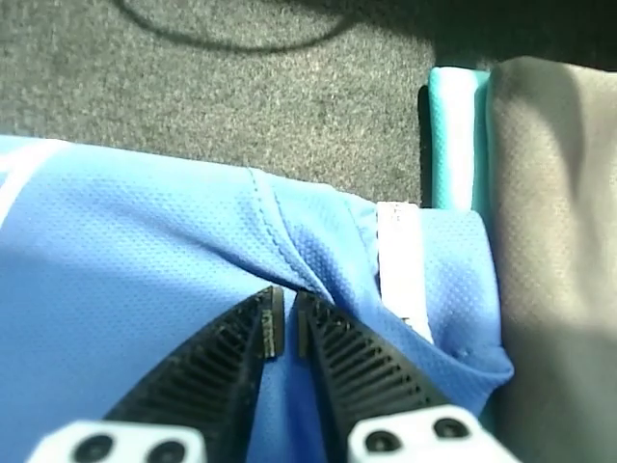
Query: Give an estimate of the distance between the point at column 248, row 96 and the point at column 158, row 48. (Unit: cm) Round it. Just the number.
Result: 3
Query: Please tell me the depth of the point at column 384, row 417 as seen from the camera. (Unit: cm) Round it. Just the number.
Result: 8
Query: Estimate depth: the point at column 416, row 413. (Unit: cm) Round it. Just the number.
Result: 8
